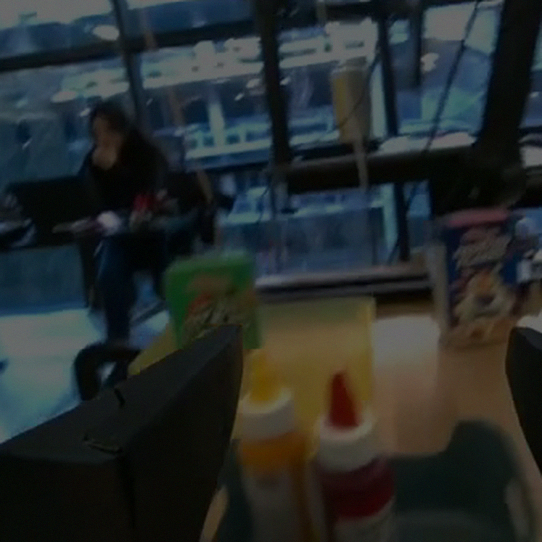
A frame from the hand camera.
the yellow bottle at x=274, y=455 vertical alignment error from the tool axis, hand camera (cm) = 11.9 down
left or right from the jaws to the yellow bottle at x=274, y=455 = left
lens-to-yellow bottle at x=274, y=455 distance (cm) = 25.0
